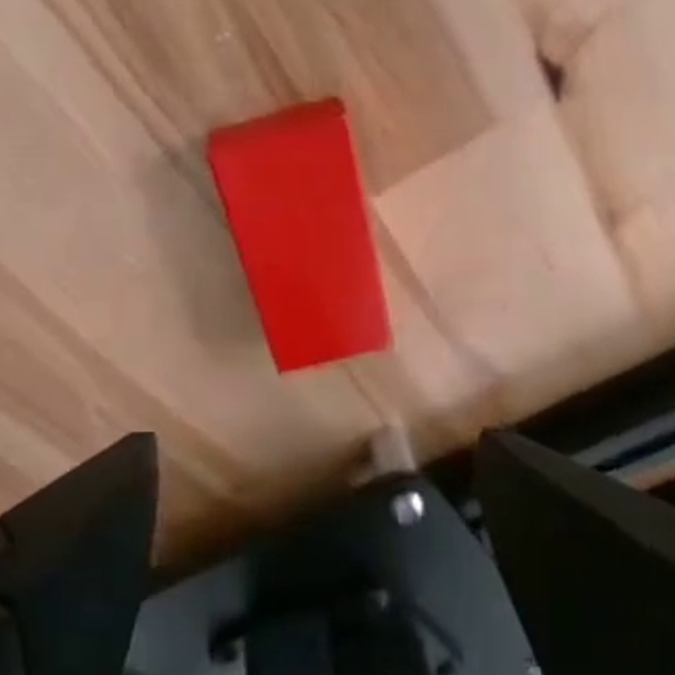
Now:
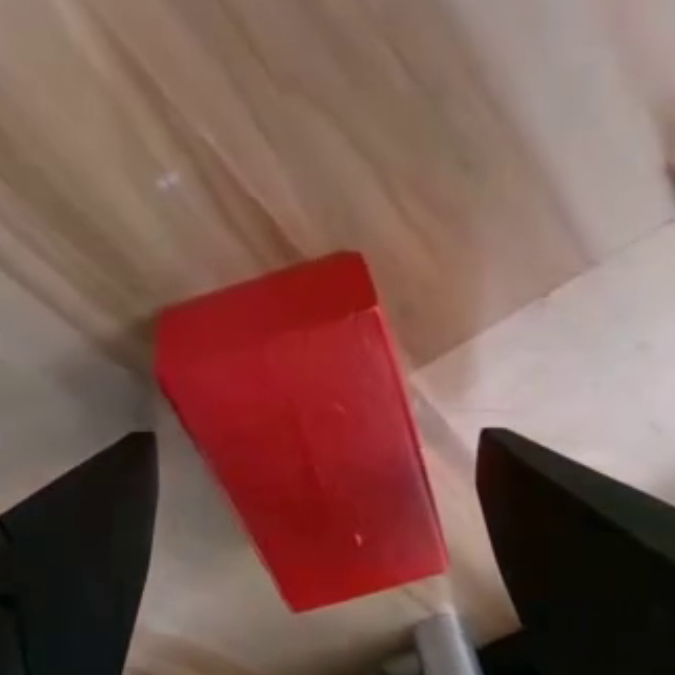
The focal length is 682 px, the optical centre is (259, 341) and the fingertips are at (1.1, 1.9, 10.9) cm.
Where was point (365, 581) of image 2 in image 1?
[334, 348]
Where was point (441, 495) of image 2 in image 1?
[389, 299]
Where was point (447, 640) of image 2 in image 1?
[396, 455]
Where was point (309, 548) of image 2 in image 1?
[294, 316]
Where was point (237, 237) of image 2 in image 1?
[263, 80]
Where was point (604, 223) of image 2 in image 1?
[499, 92]
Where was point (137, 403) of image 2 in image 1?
[188, 204]
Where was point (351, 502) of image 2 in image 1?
[326, 286]
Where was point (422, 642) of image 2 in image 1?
[377, 455]
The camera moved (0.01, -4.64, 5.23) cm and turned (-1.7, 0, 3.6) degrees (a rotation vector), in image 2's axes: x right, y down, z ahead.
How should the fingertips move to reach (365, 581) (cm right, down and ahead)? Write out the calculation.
In image 1: (334, 348)
Lens distortion: small
Without the rotation = (334, 348) rotated by (1.7, 0, -3.6) degrees = (334, 323)
Disparity in y = 323 − 581 = -258 px
Pixels from centre = 323 − 341 = -18 px
Depth = (focal length × move down − pixels from centre × move ahead) / disparity = (682 × (-4.64) − (-18) × 5.23) / (-258) = (-3164.48 − (-94.14)) / (-258) = -3070.34 / (-258) = 11.9 cm
Right of the camera = (x − centre x) × depth / focal length = (365 − 259) × 11.9 / 682 = 1.8 cm
Down from the camera = (y − centre y) × depth / focal length = (581 − 341) × 11.9 / 682 = 4.2 cm
From the fingertips = (right, down, depth) − fingertips = (1.8, 4.2, 11.9) − (1.1, 1.9, 10.9) = (0.7, 2.3, 1.0) cm
If I closed now, would that point be between the fingertips? no
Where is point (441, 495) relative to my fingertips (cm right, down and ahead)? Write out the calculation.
In image 1: (389, 299)
Lens distortion: small
Without the rotation = (389, 299) rotated by (1.7, 0, -3.6) degrees = (386, 271)
Disparity in y = 271 − 495 = -224 px
Pixels from centre = 271 − 341 = -70 px
Depth = (focal length × move down − pixels from centre × move ahead) / disparity = (682 × (-4.64) − (-70) × 5.23) / (-224) = (-3164.48 − (-366.1)) / (-224) = -2798.38 / (-224) = 12.5 cm
Right of the camera = (x − centre x) × depth / focal length = (441 − 259) × 12.5 / 682 = 3.3 cm
Down from the camera = (y − centre y) × depth / focal length = (495 − 341) × 12.5 / 682 = 2.8 cm
From the fingertips = (right, down, depth) − fingertips = (3.3, 2.8, 12.5) − (1.1, 1.9, 10.9) = (2.2, 0.9, 1.6) cm
If I closed now, would that point be between the fingertips? maybe
